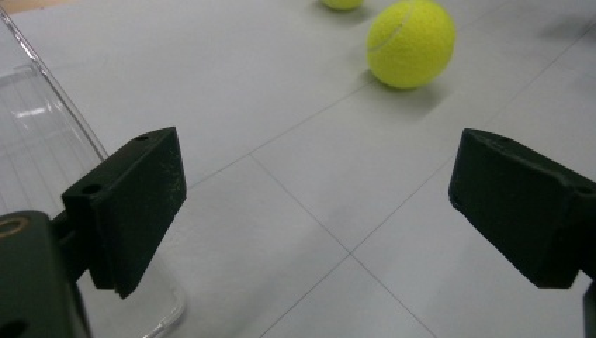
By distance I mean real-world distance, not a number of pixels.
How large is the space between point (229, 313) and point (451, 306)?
0.353 ft

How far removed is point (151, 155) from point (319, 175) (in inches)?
5.03

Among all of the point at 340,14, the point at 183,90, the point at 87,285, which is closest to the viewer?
the point at 87,285

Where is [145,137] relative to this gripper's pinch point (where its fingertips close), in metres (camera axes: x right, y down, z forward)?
(-0.049, -0.004, -0.020)

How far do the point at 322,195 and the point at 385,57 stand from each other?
0.390ft

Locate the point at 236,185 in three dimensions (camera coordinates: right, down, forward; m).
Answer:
(-0.037, 0.010, 0.186)

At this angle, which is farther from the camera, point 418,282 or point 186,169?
point 186,169

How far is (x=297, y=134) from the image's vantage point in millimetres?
217

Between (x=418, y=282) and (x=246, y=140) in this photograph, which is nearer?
(x=418, y=282)

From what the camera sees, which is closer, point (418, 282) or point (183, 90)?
point (418, 282)

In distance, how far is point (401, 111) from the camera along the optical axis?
0.788 feet

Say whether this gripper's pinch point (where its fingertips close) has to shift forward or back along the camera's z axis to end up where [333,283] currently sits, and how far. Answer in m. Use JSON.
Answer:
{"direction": "forward", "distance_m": 0.044}

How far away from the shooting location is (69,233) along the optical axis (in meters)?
0.063

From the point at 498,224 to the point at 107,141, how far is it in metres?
0.217

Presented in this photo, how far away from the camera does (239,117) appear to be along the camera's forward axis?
0.733 ft

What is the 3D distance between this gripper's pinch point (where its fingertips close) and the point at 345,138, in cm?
11.5

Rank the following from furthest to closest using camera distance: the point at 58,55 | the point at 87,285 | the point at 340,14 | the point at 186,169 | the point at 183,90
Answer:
the point at 340,14
the point at 58,55
the point at 183,90
the point at 186,169
the point at 87,285

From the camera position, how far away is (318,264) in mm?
158

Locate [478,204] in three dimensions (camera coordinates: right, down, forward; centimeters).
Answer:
(4.9, 1.0, 8.3)

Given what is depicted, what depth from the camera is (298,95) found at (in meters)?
0.245

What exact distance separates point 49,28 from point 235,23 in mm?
176

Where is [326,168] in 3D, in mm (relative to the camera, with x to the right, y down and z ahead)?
(19, -1, 199)

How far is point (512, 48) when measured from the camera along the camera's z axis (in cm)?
31.5

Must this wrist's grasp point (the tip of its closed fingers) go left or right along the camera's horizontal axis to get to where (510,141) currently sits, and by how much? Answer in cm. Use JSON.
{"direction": "right", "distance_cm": 5.3}

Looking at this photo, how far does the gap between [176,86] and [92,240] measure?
7.97 inches

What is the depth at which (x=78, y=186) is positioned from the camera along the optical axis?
6.4 centimetres

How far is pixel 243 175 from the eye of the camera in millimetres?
191
